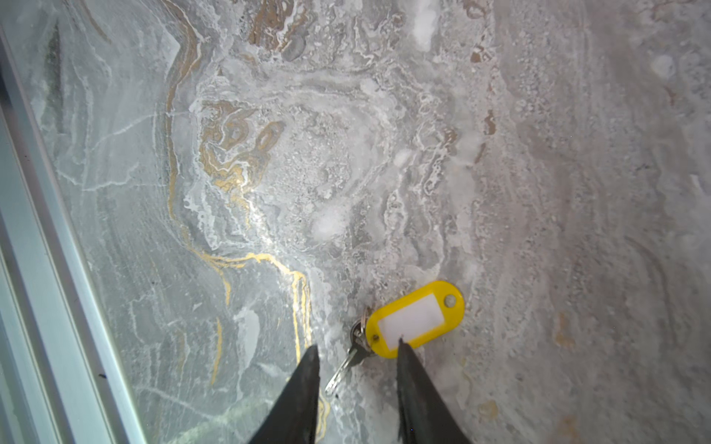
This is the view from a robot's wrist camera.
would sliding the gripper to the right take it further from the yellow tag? No
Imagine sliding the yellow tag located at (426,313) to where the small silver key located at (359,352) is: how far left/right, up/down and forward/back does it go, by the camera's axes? 0.032 m left, then 0.019 m down, then 0.003 m forward
